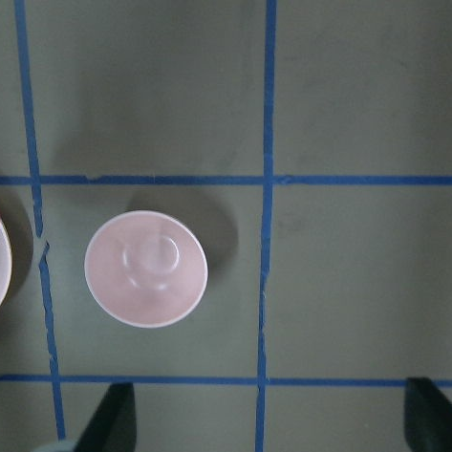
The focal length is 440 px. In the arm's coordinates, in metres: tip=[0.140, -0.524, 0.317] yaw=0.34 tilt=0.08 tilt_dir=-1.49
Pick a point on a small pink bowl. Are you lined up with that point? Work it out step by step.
Small pink bowl: pixel (146, 262)
Going straight down, the gripper lands at: (253, 230)
Error right in the image ≈ -0.118 m
Error up in the image ≈ -0.035 m
Image right, in the arm's axes = (cos(yaw), sin(yaw)) = (cos(0.34), sin(0.34)) = (0.943, 0.333)
Image up, in the arm's axes = (-sin(yaw), cos(yaw)) = (-0.333, 0.943)
Move = error right × image right + error up × image up = -0.118 × (0.943, 0.333) + (-0.035) × (-0.333, 0.943) = (-0.100, -0.072) m
New position = tip + move = (0.140, -0.524) + (-0.100, -0.072) = (0.040, -0.596) m
Distance to move = √((-0.100)² + (-0.072)²) = 0.123 m
Lined up (within 0.02 m)? 0.123 ≥ 0.02, so no
